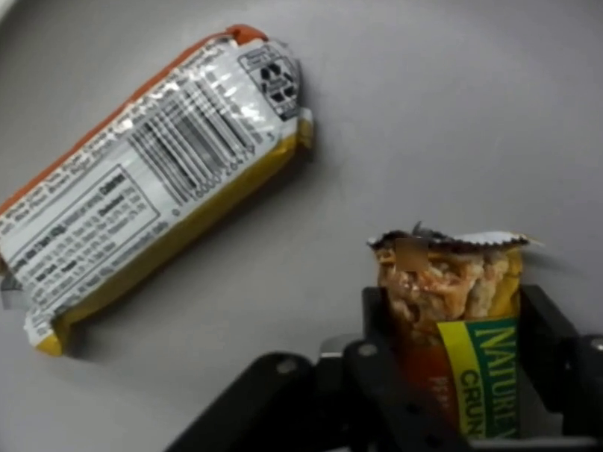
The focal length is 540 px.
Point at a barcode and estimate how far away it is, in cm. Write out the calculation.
Location: (194, 142)
Endpoints: (154, 172), (237, 106)
Size in the image = sqrt((237 - 154)**2 + (172 - 106)**2) = 106 px
Physical size ~ 3.1 cm
Distance from the camera = focal length * physical size / size in the image = 540 * 3.1 / 106 = 15.8 cm
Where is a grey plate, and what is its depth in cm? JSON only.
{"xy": [519, 114], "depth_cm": 17.3}
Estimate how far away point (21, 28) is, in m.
0.17
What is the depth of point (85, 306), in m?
0.17
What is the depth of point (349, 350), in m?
0.13
